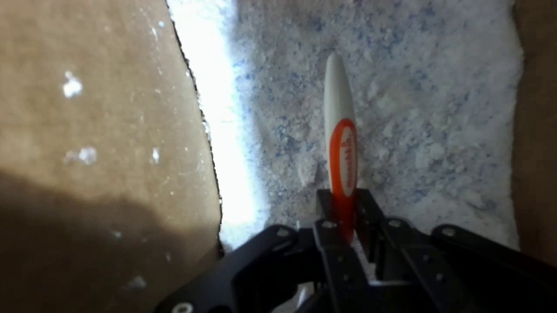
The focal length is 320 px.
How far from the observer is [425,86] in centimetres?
16.9

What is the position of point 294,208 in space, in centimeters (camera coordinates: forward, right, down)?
(19.6, 0.9, 3.1)

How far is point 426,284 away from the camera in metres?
0.08

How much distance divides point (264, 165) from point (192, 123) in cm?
5.9

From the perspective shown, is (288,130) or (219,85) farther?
(288,130)

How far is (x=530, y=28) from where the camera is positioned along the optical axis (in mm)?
138

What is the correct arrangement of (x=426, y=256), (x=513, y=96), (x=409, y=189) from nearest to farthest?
(x=426, y=256) → (x=513, y=96) → (x=409, y=189)

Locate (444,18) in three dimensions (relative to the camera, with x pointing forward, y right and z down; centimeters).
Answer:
(15.7, 8.0, -6.9)

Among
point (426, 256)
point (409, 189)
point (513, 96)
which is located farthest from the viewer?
point (409, 189)

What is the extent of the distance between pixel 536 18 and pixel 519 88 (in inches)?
1.20

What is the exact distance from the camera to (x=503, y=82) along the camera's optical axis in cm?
15.3

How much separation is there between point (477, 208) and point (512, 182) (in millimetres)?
21

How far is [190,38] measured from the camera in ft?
0.47

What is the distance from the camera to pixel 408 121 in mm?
176

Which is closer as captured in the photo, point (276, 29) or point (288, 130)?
point (276, 29)

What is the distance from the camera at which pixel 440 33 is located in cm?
16.0

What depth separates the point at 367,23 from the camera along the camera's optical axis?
167 millimetres

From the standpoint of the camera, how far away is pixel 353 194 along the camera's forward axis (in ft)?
0.49

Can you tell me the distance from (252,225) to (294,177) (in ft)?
0.13

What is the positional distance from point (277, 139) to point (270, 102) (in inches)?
0.88

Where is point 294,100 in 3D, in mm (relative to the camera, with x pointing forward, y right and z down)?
(183, 8, -33)

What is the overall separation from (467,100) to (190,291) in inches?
6.15

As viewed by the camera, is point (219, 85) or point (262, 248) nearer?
point (262, 248)
